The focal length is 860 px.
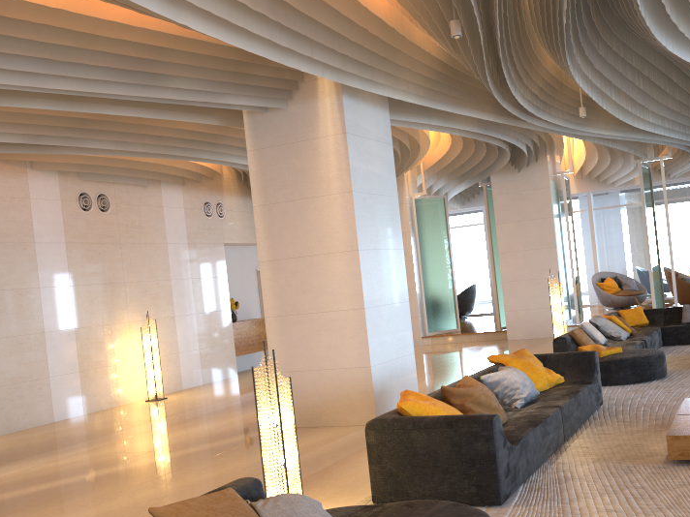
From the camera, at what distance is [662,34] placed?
8.28 m

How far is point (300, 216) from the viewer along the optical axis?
30.9 feet

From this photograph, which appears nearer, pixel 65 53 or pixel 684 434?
pixel 684 434

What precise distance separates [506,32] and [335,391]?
4.20 m

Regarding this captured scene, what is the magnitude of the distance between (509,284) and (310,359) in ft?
31.5

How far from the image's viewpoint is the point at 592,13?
825 centimetres

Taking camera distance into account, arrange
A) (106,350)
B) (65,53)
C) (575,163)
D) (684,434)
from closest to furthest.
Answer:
1. (684,434)
2. (65,53)
3. (106,350)
4. (575,163)

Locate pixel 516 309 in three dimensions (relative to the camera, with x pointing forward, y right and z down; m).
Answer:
(18.12, 3.64, 1.08)

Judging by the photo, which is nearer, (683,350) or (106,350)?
(683,350)

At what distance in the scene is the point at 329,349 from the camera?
9.31 meters

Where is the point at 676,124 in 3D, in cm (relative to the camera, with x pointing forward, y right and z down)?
(1470, 572, -231)

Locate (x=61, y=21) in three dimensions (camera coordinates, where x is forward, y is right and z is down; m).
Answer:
(7.14, -2.29, -1.92)

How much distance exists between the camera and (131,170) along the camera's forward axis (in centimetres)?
1425

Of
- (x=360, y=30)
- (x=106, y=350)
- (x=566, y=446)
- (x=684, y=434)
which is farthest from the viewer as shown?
(x=106, y=350)

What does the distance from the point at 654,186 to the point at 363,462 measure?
19.3 metres

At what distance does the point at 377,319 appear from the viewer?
9368 millimetres

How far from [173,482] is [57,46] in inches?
151

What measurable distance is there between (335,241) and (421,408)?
3.67 metres

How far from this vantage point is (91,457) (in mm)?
9023

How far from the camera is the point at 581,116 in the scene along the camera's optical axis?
39.0ft

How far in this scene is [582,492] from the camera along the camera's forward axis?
17.9 feet

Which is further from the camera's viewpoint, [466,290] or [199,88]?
[466,290]

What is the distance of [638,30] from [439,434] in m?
5.52
